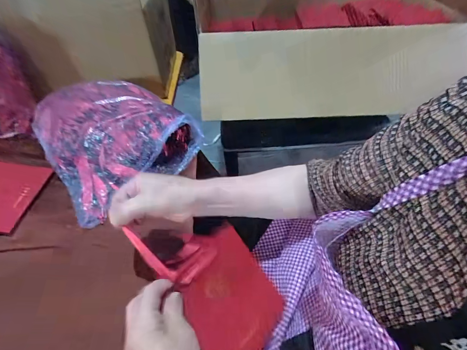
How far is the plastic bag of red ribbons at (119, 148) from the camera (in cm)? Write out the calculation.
Opposite edges: (60, 179), (188, 115)
Physical span ~ 30.2 cm
Span in pixels = sqrt((188 - 60)**2 + (179 - 115)**2) = 143 px
Focal length ~ 240 px
Depth = focal length * physical span / span in pixels = 240 * 30.2 / 143 = 50.7 cm
